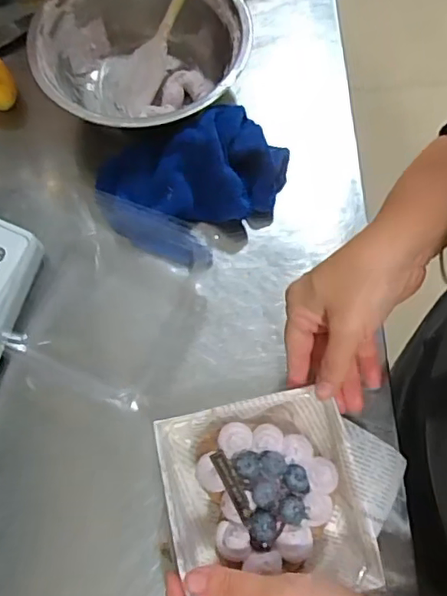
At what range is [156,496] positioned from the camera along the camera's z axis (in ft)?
1.30

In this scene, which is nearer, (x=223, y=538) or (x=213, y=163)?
(x=223, y=538)

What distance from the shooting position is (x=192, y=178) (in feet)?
1.48

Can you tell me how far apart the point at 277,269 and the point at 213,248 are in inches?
2.24

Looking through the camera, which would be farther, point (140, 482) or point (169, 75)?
point (169, 75)

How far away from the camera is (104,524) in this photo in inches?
15.59

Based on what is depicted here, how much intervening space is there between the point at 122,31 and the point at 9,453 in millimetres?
413

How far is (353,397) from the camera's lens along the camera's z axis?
1.262 ft

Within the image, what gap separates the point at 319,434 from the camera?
0.40 m

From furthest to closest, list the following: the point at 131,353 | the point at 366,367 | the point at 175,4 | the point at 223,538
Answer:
the point at 175,4, the point at 131,353, the point at 366,367, the point at 223,538

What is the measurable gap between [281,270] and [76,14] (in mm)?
306

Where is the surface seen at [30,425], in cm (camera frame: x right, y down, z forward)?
(-15.1, 10.0, 42.6)

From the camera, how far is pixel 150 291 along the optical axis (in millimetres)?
456

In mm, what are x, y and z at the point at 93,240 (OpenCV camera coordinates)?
(-111, -48, 476)

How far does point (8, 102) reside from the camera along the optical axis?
0.53 meters

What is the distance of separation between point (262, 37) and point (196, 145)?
0.22m

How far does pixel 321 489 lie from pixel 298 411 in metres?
0.06

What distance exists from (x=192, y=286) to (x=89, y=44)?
26.9 cm

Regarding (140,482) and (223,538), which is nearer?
(223,538)

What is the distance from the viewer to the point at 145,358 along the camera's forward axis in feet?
1.41

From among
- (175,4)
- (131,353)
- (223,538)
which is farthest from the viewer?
(175,4)

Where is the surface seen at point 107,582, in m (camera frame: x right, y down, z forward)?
(-0.083, 0.203, 0.378)

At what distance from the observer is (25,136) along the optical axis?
53.4 cm
